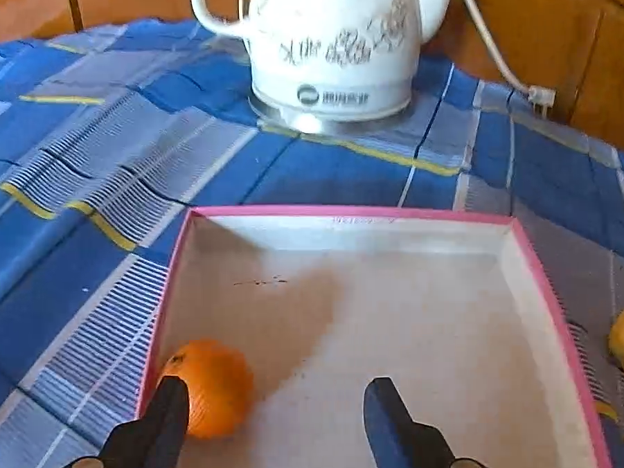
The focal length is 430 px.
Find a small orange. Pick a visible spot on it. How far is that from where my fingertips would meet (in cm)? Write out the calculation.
Where the fingertips would meet: pixel (273, 385), depth ≈ 13.1 cm
Small orange: pixel (216, 388), depth ≈ 15.8 cm
Ahead = object depth - fingertip depth = 15.8 - 13.1 = 2.7 cm
Right of the fingertips ≈ -2.2 cm
Down from the fingertips ≈ 0.9 cm
Distance = √(ahead² + right² + down²) = √(2.7² + (-2.2)² + 0.9²) = 3.6 cm
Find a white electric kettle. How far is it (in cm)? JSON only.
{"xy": [334, 28], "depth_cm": 27.0}
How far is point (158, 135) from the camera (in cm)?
31.8
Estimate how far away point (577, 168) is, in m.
0.315
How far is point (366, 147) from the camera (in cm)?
31.4
